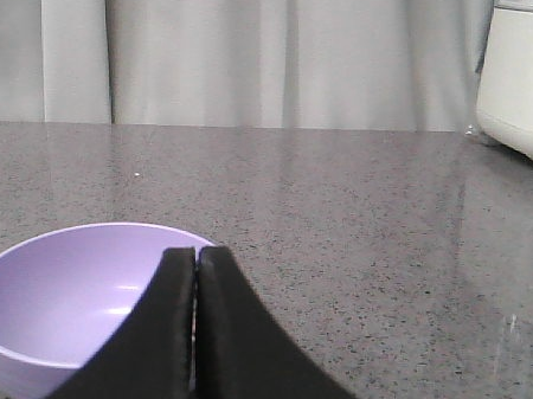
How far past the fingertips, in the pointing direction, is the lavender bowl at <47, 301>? 0.175 meters
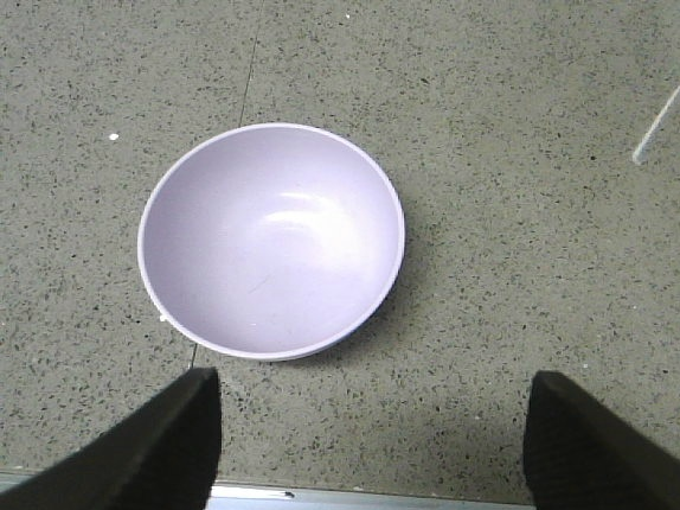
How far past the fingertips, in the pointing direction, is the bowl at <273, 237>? 0.229 meters
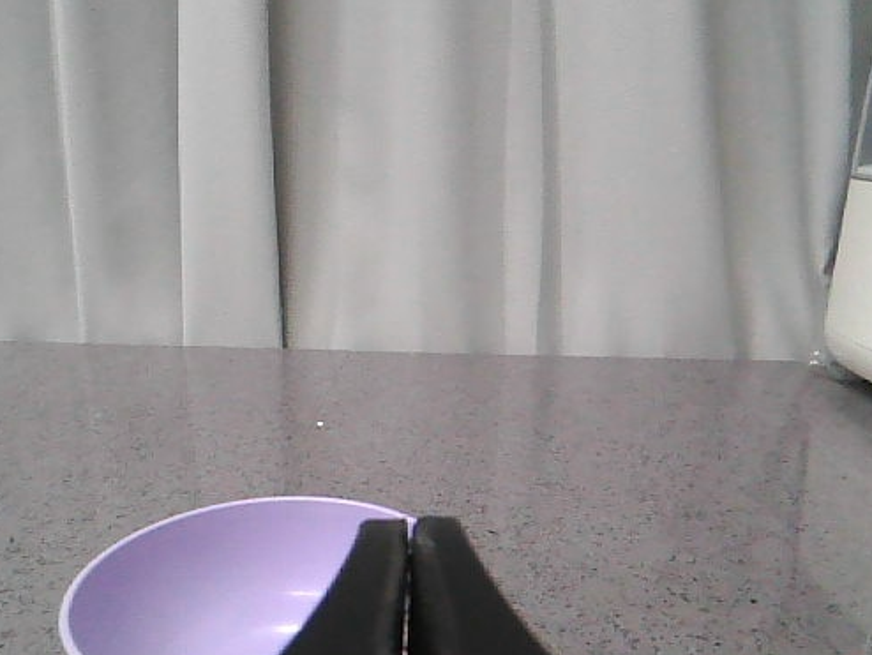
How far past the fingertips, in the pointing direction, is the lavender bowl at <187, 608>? 0.174 meters
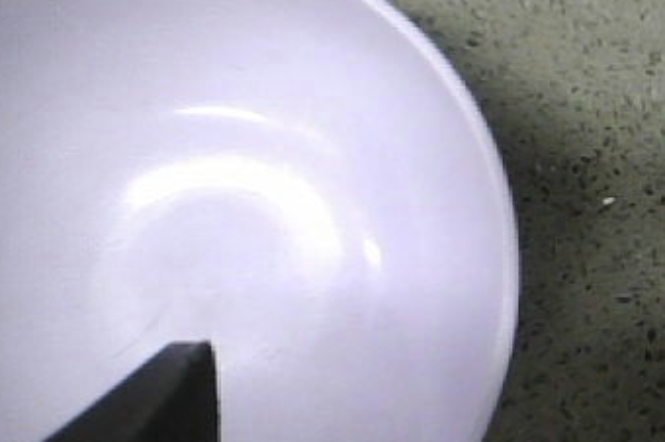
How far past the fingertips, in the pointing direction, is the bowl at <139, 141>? 0.111 meters
